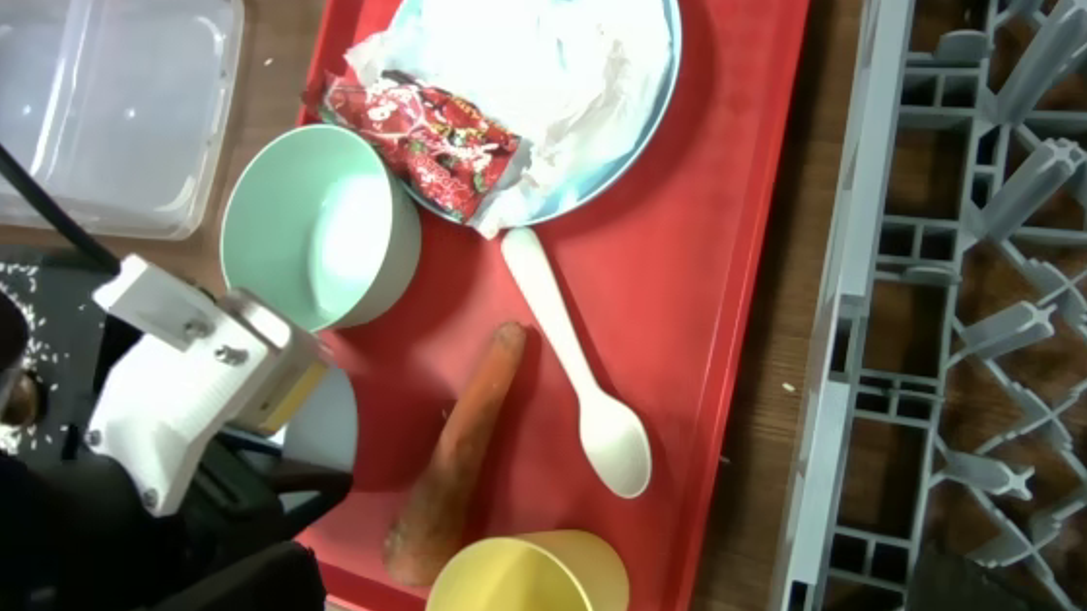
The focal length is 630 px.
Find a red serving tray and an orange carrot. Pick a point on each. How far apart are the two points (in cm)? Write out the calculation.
Red serving tray: at (653, 251), depth ≈ 33.3 cm
Orange carrot: at (426, 532), depth ≈ 31.5 cm
Offset in the image plane ≈ 18.4 cm
Depth offset = 33.3 − 31.5 = 1.8 cm
Straight-line distance = √(offset in the image plane² + depth offset²) = √(18.4² + 1.8²) = 18.5 cm
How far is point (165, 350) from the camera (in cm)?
22.3
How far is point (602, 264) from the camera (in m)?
0.34
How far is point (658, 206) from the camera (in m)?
0.34
